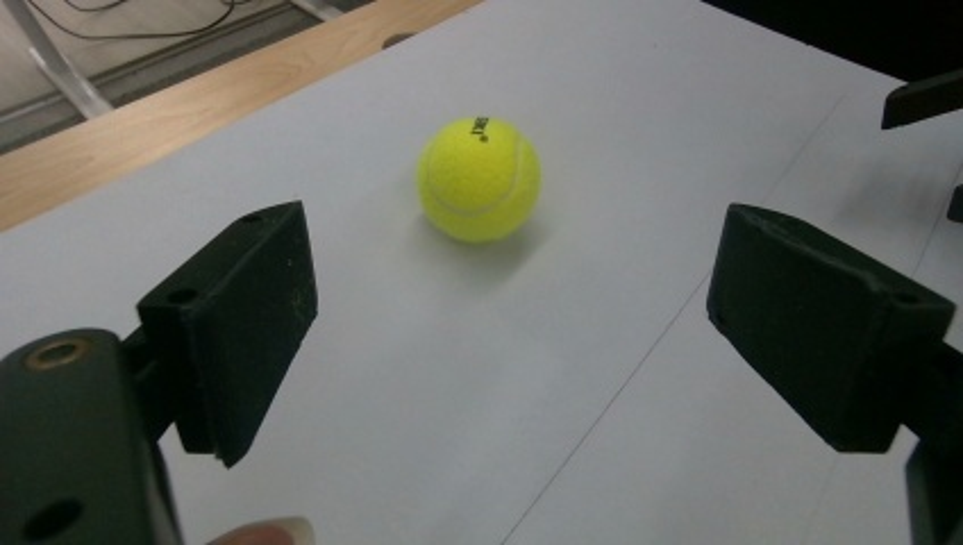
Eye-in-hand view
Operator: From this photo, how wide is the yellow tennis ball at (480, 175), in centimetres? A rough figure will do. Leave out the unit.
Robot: 6
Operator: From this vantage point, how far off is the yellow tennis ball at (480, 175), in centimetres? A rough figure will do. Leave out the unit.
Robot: 24
